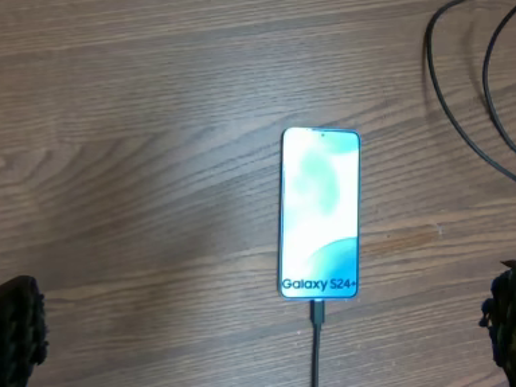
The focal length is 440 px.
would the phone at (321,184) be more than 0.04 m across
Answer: yes
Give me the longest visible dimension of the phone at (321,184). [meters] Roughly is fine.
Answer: 0.16 m
